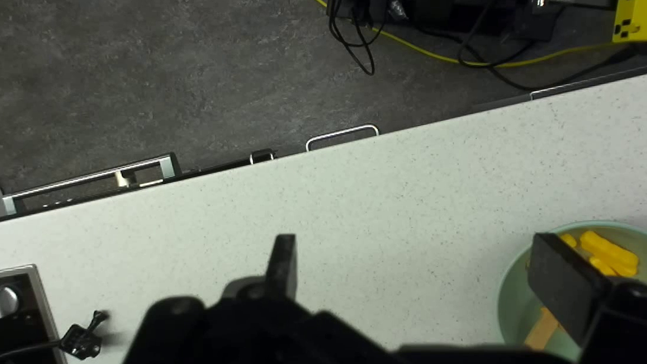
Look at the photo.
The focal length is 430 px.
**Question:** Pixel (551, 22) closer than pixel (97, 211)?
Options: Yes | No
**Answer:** No

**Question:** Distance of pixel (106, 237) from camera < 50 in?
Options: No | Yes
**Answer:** Yes

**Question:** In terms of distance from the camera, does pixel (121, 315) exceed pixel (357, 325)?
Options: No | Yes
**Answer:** Yes

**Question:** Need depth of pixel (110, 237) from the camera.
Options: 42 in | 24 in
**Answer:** 24 in

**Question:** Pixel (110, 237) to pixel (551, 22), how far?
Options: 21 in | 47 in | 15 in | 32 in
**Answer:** 47 in

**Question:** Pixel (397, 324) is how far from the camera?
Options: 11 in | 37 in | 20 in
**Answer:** 20 in

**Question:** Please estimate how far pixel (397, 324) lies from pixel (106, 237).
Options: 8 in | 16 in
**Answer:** 16 in

